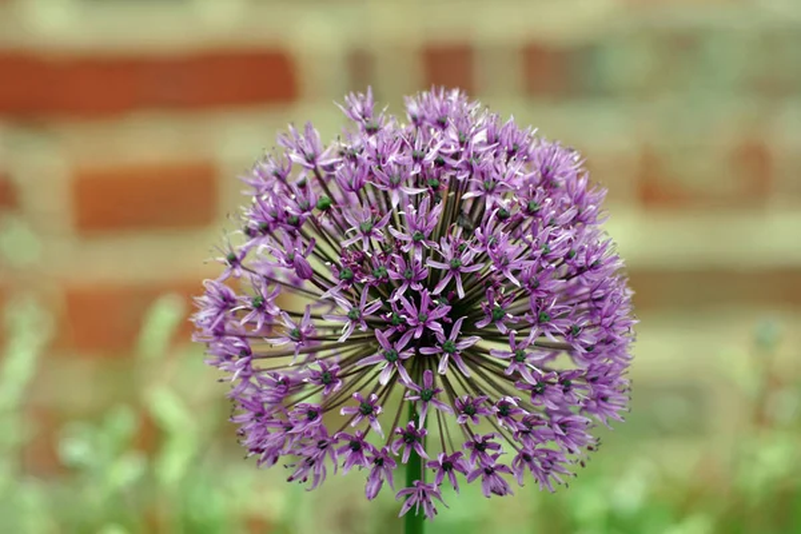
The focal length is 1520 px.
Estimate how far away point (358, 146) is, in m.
1.281
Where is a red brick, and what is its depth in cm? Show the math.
Pixel: (114, 315)
Opposite edges: (59, 329), (200, 293)
Apparent span = √((200 - 59)² + (329 - 293)²) = 146 px
Physical span ≈ 19.0 cm
Distance from the camera = focal length × physical span / apparent span = 1520 × 19.0 / 146 = 197.8 cm
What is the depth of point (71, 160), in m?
1.943
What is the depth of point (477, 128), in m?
1.295
